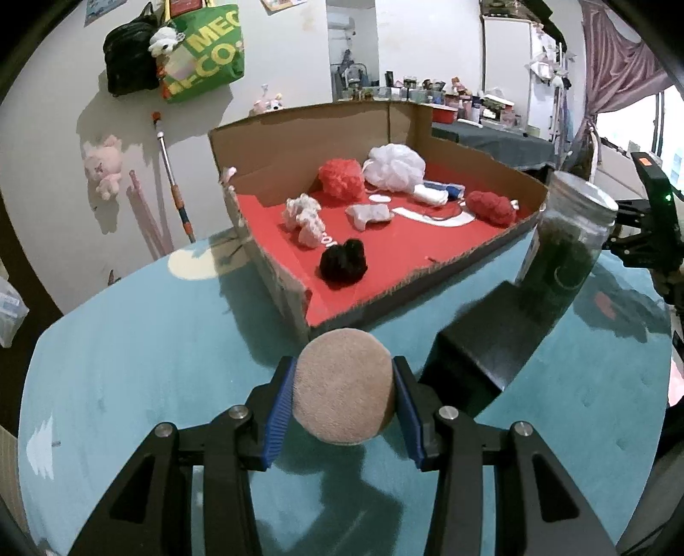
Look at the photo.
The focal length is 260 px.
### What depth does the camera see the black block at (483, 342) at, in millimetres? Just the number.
103

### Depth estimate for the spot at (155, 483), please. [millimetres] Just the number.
42

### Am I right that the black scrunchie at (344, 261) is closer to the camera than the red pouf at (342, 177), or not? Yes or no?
yes

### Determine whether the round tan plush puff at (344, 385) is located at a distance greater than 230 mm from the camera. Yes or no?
no

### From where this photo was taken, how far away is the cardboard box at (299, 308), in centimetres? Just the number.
14.6

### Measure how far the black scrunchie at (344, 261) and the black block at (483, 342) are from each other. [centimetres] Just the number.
12.7

